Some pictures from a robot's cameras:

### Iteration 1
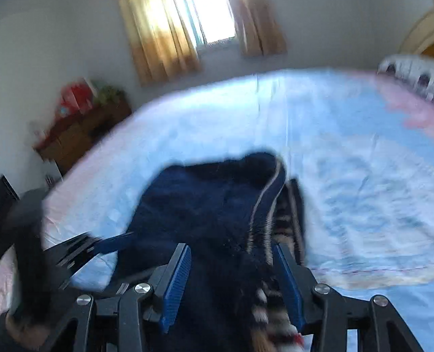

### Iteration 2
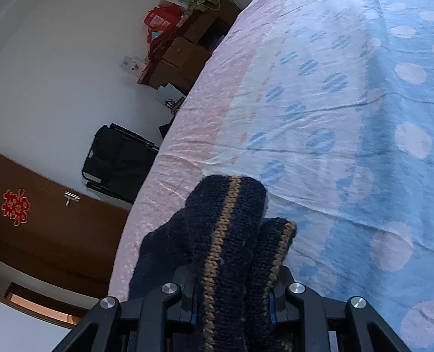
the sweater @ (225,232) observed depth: 8.2 cm.
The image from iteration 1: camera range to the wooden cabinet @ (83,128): 174.6 cm.
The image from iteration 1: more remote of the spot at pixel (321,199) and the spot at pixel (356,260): The spot at pixel (321,199).
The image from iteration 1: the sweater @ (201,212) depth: 30.6 cm.
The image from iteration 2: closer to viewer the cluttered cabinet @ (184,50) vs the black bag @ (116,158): The cluttered cabinet.
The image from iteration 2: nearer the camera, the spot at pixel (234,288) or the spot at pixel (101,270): The spot at pixel (234,288).
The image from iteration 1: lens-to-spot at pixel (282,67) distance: 171.2 cm.
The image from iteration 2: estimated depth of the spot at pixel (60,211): 139.9 cm.
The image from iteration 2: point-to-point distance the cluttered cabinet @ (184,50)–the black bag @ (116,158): 104.0 cm.
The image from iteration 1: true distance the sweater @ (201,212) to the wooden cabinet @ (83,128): 204.6 cm.
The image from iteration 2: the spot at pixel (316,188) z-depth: 14.6 cm.
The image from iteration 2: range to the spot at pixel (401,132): 9.9 cm.
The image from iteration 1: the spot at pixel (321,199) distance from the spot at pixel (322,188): 2.4 cm.
